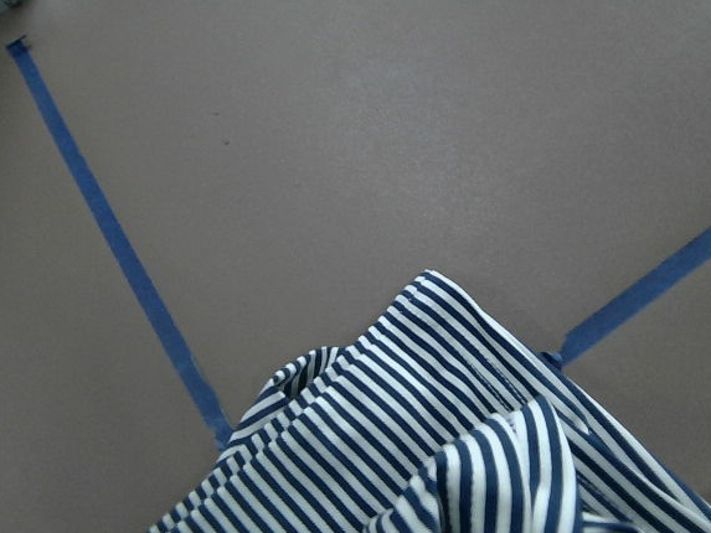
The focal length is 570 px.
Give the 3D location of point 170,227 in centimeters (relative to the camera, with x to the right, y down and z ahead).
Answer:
(-9.2, -2.0, 29.0)

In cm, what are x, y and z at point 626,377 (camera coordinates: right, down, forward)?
(10.4, 4.3, 21.7)

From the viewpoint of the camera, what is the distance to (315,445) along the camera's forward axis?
0.219 m

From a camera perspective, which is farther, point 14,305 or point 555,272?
point 14,305

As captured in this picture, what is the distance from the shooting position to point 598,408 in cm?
20.4

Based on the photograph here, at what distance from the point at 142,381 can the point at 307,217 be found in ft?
0.348

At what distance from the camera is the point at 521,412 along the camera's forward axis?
19.9 cm

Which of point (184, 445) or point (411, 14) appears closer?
point (184, 445)

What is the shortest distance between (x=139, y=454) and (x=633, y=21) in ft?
1.009

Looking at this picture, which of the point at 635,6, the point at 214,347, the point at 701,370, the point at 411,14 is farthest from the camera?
the point at 411,14

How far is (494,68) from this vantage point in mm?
287

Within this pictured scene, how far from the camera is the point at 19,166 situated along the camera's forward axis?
12.95 inches

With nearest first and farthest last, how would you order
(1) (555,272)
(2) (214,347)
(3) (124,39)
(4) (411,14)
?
(1) (555,272)
(2) (214,347)
(4) (411,14)
(3) (124,39)

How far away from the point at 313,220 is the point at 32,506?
6.89 inches

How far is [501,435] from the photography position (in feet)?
0.628

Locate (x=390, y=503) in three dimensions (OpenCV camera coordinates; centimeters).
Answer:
(1.3, 8.8, 21.2)

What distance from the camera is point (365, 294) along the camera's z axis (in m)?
0.254

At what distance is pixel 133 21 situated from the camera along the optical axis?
1.169ft

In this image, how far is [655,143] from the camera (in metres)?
0.254

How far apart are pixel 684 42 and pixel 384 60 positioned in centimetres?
14.6

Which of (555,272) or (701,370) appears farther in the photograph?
(555,272)

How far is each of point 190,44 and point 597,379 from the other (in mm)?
283
